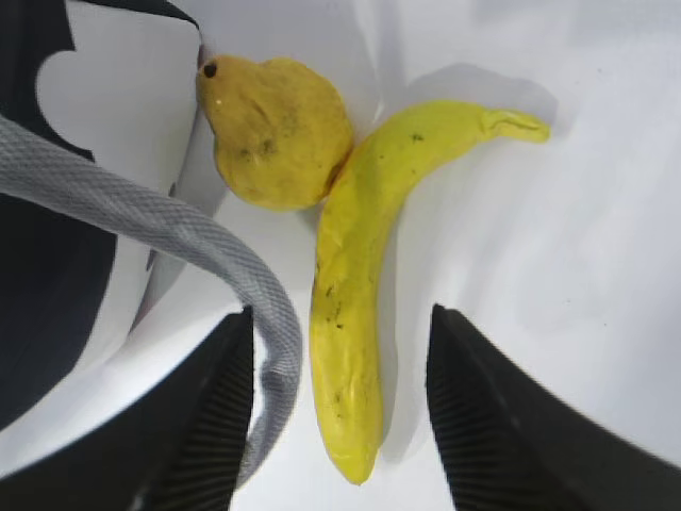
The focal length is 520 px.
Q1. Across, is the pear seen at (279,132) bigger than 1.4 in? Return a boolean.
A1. true

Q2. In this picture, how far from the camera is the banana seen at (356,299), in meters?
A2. Maybe 0.241 m.

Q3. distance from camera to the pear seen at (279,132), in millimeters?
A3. Roughly 229 mm from the viewpoint.

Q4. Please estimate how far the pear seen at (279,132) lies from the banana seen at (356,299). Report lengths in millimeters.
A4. About 83 mm apart.

